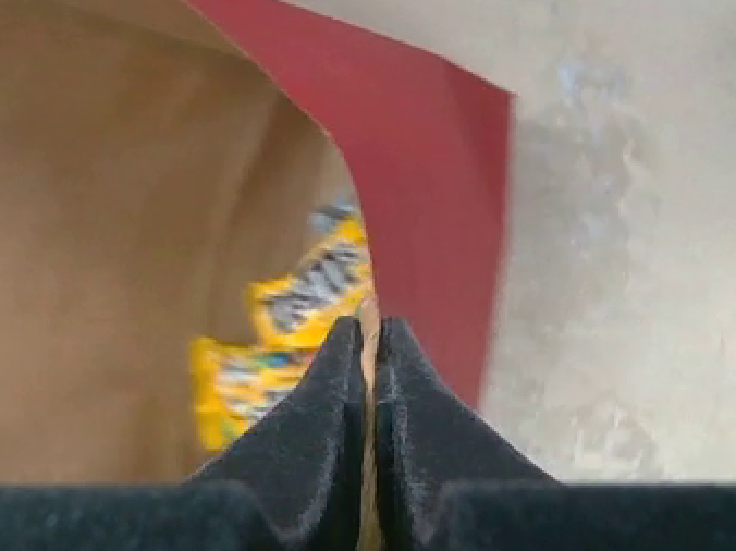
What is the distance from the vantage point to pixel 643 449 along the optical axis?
0.521 m

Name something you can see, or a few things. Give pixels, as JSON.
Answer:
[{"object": "paper bag", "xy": [16, 231]}]

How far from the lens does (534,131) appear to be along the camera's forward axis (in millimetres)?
535

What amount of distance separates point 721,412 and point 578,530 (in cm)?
53.9

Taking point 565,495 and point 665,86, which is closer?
point 565,495

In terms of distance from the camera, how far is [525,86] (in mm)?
537

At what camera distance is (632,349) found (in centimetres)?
52.6

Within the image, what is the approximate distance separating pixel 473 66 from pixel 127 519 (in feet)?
1.729

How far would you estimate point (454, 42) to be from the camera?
0.537 meters

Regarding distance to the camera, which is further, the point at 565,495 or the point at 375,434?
the point at 375,434

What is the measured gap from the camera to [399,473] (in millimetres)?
82

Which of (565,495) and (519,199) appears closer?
(565,495)

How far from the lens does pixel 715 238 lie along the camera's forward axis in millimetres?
534

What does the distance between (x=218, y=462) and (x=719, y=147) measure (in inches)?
20.61

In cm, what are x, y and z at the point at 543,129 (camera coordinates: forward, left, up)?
(53.5, -11.0, 9.2)

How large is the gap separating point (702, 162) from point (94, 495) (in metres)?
0.557

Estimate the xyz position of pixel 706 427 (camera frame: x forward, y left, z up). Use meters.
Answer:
(0.524, -0.207, -0.093)

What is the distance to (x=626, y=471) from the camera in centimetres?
51.9
